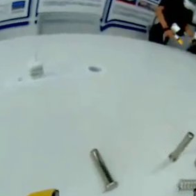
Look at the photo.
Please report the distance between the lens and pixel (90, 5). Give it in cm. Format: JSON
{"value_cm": 180.3}
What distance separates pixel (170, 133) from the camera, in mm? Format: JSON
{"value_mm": 251}
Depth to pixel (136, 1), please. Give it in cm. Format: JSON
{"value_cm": 198.0}
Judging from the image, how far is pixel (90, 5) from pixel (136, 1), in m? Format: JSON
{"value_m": 0.767}
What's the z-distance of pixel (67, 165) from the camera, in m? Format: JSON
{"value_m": 0.176}
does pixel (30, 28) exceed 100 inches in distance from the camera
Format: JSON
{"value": false}
